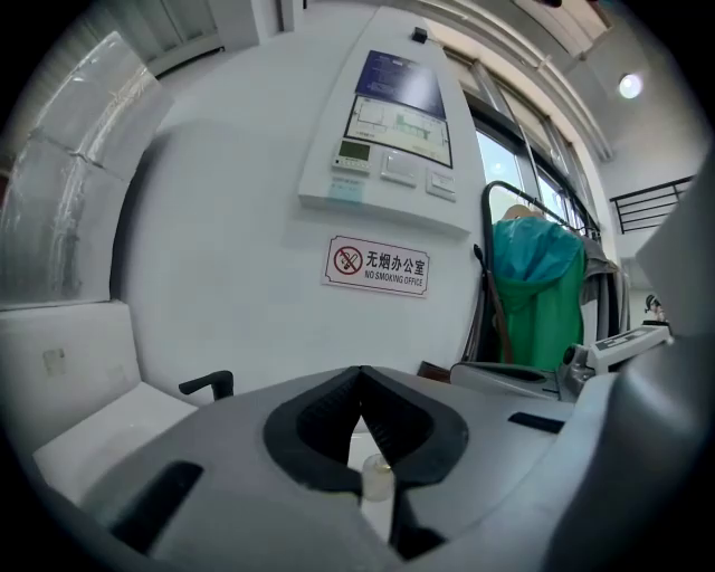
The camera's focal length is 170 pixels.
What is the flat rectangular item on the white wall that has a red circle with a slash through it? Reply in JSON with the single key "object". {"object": "no-smoking sign"}
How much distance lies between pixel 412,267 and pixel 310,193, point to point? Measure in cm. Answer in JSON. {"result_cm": 28.7}
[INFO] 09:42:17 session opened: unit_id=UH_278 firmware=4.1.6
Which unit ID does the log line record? UH_278
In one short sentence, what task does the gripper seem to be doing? The gripper seems to be holding or picking up a small, pale cylindrical object.
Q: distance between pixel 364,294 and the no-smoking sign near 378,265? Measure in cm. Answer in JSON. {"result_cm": 7.4}
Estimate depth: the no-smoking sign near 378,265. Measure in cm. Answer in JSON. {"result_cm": 38.4}
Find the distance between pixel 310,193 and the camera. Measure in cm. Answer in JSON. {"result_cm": 32.2}
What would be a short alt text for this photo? Fisheye gripper view of an office wall
